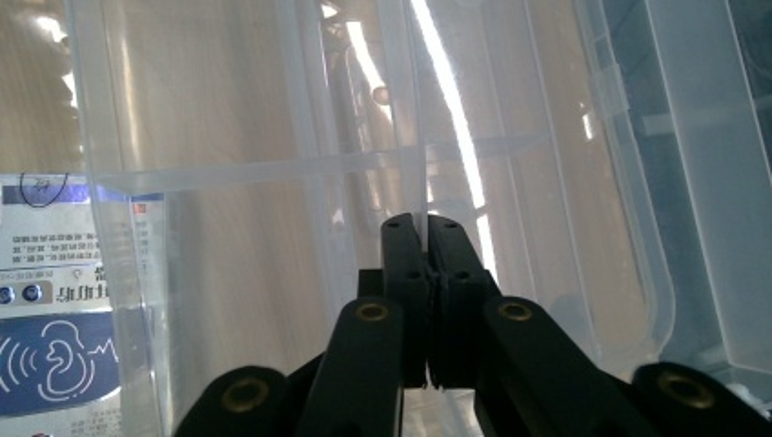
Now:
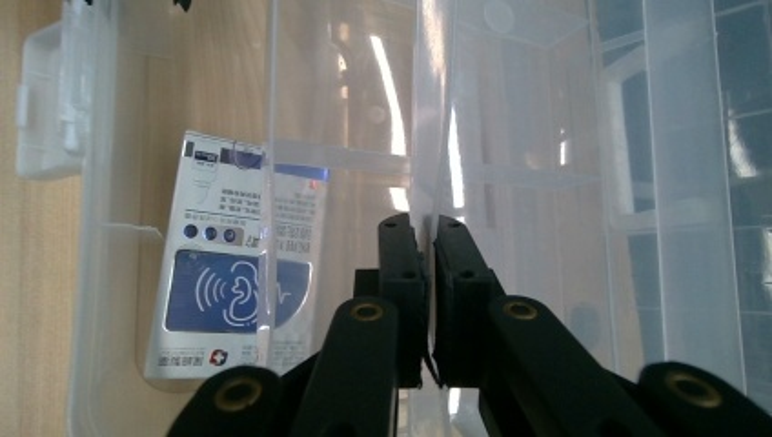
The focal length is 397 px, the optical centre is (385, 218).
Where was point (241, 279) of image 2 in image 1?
[57, 343]
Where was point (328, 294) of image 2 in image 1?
[199, 333]
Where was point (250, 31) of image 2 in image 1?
[64, 26]
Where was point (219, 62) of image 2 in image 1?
[28, 73]
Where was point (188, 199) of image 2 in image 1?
out of view
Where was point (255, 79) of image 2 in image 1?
[82, 85]
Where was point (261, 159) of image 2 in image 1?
[66, 189]
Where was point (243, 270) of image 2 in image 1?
[58, 331]
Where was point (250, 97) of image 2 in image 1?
[78, 109]
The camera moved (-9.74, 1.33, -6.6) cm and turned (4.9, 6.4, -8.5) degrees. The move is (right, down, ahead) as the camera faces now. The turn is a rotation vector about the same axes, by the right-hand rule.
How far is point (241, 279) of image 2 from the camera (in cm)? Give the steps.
Match in image 1: (57, 343)
Lens distortion: small
Corrected for the turn = (57, 343) rotated by (-4.9, -6.4, 8.5) degrees = (-57, 337)
Shift in x = -57 - 241 = -298 px
Pixels from centre = -57 - 385 = -442 px
Depth = (focal length × move right - pixels from centre × move ahead) / shift = (397 × (-9.74) - (-442) × (-6.6)) / (-298) = (-3866.78 - 2917.2) / (-298) = -6783.98 / (-298) = 22.8 cm
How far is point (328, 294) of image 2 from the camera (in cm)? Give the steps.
Match in image 1: (199, 333)
Lens distortion: small
Corrected for the turn = (199, 333) rotated by (-4.9, -6.4, 8.5) degrees = (116, 344)
Shift in x = 116 - 328 = -212 px
Pixels from centre = 116 - 385 = -269 px
Depth = (focal length × move right - pixels from centre × move ahead) / shift = (397 × (-9.74) - (-269) × (-6.6)) / (-212) = (-3866.78 - 1775.4) / (-212) = -5642.18 / (-212) = 26.6 cm
